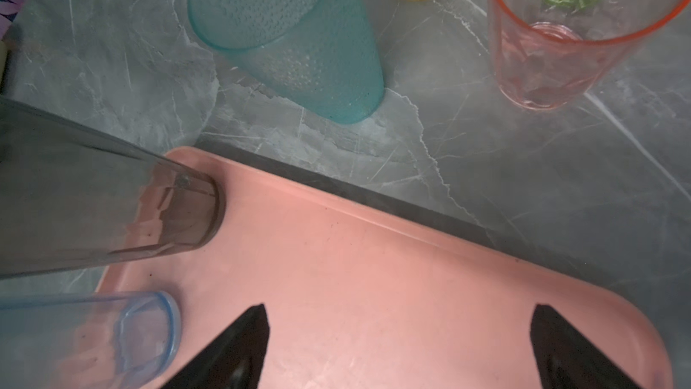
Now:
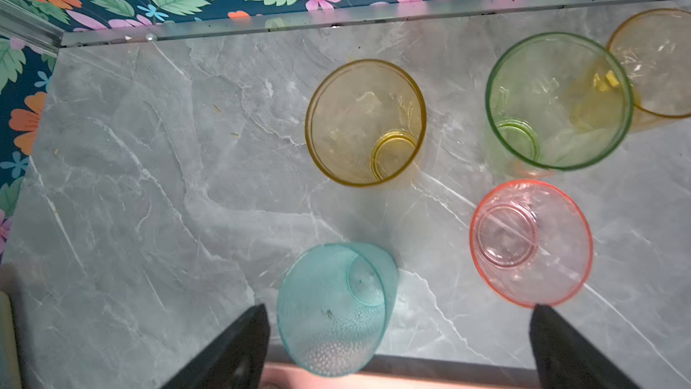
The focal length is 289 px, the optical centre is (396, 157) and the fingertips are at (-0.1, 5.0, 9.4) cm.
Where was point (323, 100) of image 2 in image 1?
out of view
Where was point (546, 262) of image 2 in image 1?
[592, 110]
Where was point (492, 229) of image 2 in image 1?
[526, 57]
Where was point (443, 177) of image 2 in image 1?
out of view
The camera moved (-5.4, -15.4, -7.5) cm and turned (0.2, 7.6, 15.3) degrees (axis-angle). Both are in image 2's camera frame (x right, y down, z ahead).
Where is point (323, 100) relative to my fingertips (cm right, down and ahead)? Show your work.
Same point in image 1: out of view, so can't triangulate
Estimated depth ≈ 20.7 cm
Right of the camera ≈ -5.2 cm
Down from the camera ≈ -3.8 cm
From the fingertips = (right, down, depth) - fingertips = (-5.2, -3.8, 20.7) - (-0.1, 5.0, 9.4) = (-5.1, -8.8, 11.3) cm
If I closed now, would that point be between the fingertips? no
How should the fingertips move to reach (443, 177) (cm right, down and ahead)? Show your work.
Same point in image 1: out of view, so can't triangulate
Estimated depth ≈ 31.6 cm
Right of the camera = (x - centre x) × depth / focal length = (443 - 396) × 31.6 / 289 = 5.1 cm
Down from the camera = (y - centre y) × depth / focal length = (177 - 157) × 31.6 / 289 = 2.2 cm
From the fingertips = (right, down, depth) - fingertips = (5.1, 2.2, 31.6) - (-0.1, 5.0, 9.4) = (5.2, -2.8, 22.2) cm
If I closed now, would that point be between the fingertips? no
